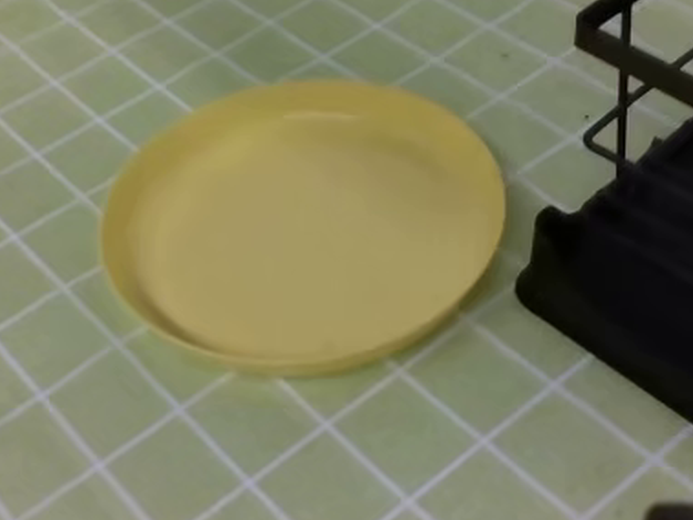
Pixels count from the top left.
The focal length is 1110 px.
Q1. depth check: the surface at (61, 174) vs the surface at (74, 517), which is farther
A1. The surface at (61, 174)

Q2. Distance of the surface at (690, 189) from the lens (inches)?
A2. 19.3 inches

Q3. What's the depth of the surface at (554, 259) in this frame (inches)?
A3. 17.8 inches

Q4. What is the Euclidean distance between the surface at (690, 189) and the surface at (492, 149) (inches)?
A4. 3.6 inches

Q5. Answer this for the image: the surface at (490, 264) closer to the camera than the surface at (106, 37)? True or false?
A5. True

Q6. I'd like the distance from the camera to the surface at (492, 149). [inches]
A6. 21.2 inches

